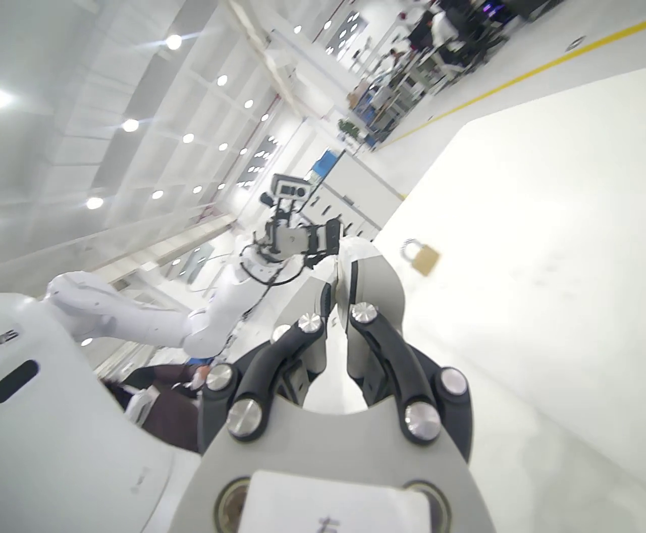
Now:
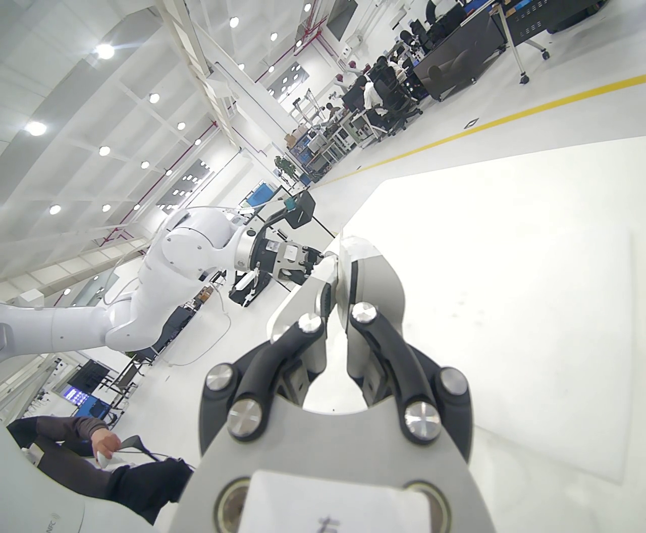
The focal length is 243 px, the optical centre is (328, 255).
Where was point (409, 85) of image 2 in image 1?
[489, 8]
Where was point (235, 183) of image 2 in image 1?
[302, 154]
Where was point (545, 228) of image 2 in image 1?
out of view
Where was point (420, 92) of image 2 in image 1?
[504, 14]
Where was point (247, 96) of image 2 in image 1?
[306, 60]
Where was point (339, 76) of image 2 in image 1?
[402, 15]
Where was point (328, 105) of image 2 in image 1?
[391, 51]
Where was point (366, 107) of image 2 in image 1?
[436, 44]
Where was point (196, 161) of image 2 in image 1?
[265, 137]
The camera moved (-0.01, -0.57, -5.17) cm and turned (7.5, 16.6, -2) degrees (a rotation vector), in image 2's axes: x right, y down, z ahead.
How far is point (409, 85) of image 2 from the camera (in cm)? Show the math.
In image 1: (489, 8)
Lens distortion: too large to triangulate
Depth ≈ 445.4 cm
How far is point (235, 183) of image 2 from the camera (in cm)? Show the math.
In image 1: (302, 154)
Lens distortion: small
Without the rotation = (302, 154) rotated by (-7.5, -16.6, 2) degrees = (233, 182)
Parallax in x = 233 − 235 = -2 px, too small to triangulate
Depth ≈ 610.4 cm
